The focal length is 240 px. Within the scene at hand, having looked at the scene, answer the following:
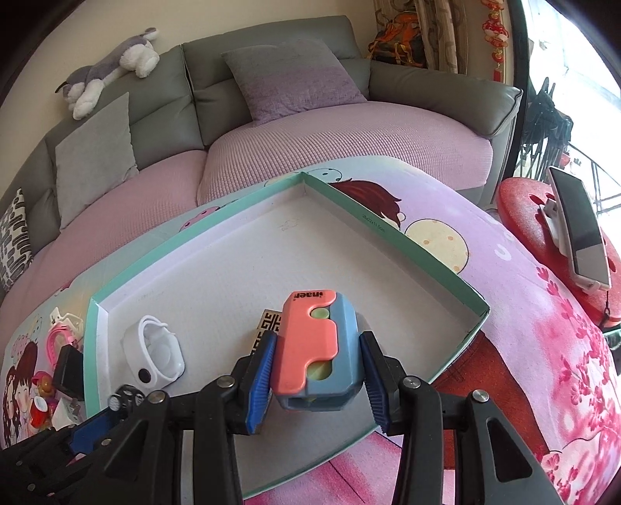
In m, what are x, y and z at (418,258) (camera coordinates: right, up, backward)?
(0.075, 0.012, -0.161)

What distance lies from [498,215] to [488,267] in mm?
165

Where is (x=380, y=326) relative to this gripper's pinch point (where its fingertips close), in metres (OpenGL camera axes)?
(0.044, 0.001, -0.025)

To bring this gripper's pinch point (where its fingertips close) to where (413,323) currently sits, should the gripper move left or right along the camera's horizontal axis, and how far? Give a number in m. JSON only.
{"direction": "right", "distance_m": 0.067}

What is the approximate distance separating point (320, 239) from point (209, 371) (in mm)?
146

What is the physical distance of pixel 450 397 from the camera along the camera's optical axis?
2.79 inches

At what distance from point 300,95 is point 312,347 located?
774mm

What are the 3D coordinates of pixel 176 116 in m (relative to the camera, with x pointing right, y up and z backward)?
(-0.509, 0.584, -0.630)

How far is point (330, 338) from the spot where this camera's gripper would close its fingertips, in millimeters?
25

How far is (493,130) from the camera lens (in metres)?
0.45

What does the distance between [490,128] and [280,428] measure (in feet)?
2.65

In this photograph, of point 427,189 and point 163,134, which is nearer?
point 427,189

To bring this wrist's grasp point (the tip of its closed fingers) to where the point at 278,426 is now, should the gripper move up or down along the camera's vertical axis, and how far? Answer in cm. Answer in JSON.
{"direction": "down", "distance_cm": 5.5}

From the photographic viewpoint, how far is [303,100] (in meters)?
0.61

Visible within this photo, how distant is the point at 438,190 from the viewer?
24.8cm

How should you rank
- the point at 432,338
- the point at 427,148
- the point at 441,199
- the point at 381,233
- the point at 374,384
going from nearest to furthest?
the point at 374,384 → the point at 432,338 → the point at 381,233 → the point at 441,199 → the point at 427,148

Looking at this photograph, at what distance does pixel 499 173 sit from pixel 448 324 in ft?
2.74

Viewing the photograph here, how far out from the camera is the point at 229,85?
0.63 m

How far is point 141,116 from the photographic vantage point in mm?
583

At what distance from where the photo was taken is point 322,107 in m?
0.64

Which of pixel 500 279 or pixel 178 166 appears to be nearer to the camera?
pixel 500 279

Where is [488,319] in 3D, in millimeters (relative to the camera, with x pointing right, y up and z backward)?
(125, -32, -136)

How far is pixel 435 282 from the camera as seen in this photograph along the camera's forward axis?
0.506 ft

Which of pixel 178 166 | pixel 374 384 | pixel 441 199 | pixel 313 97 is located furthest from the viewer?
pixel 313 97

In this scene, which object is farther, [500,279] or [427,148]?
[427,148]

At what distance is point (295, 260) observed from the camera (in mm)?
205

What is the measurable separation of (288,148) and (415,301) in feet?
1.25
